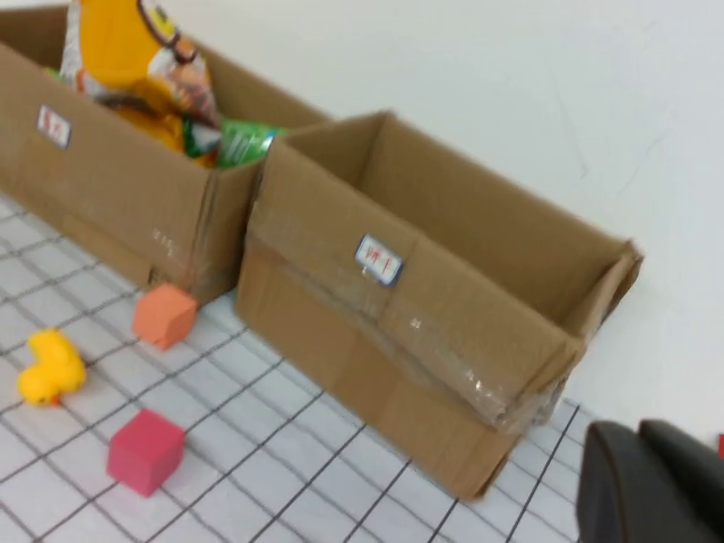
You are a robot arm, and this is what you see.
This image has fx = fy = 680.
Width across the taped box at [430, 341], please. [inches] Digits only. 11.0
Report the depth value at the taped box at [430, 341]. [inches] Digits only. 19.6
